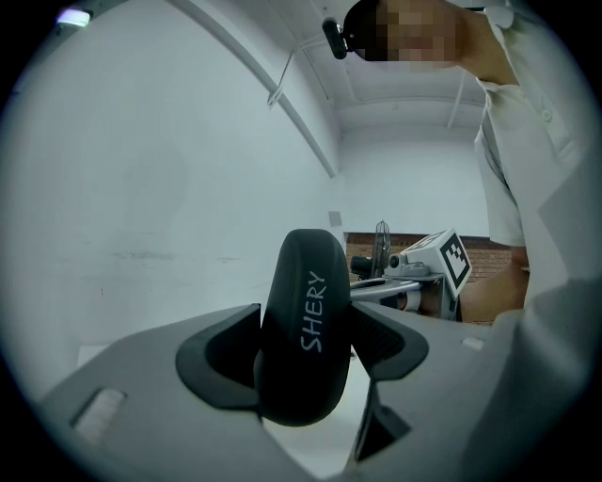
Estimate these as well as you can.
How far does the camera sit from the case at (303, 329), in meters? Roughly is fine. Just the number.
0.09
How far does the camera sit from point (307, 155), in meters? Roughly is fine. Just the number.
1.16
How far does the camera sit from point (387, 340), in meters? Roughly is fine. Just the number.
0.07
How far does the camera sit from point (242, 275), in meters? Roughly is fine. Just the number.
0.64
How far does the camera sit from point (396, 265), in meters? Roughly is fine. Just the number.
0.17
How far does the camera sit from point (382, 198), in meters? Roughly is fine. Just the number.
1.55
